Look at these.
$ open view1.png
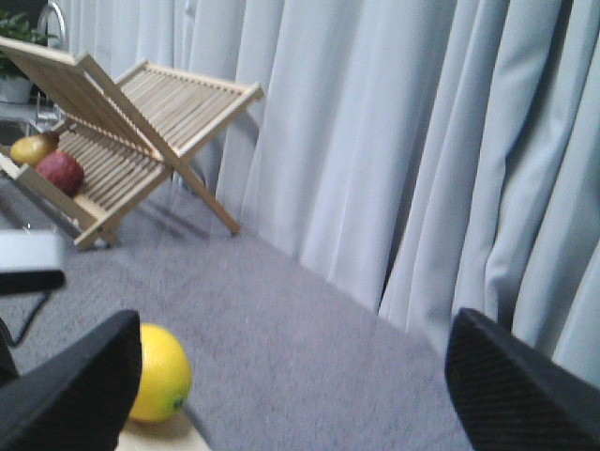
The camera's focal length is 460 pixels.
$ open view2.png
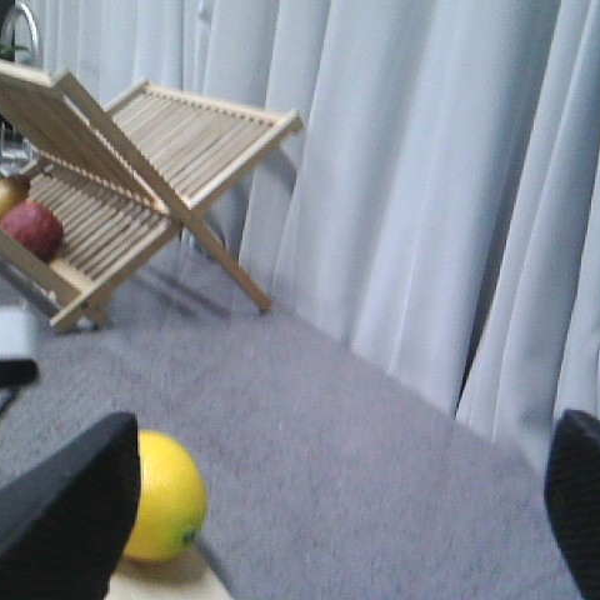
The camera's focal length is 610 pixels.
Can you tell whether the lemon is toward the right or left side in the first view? Left.
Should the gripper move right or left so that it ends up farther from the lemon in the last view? Right.
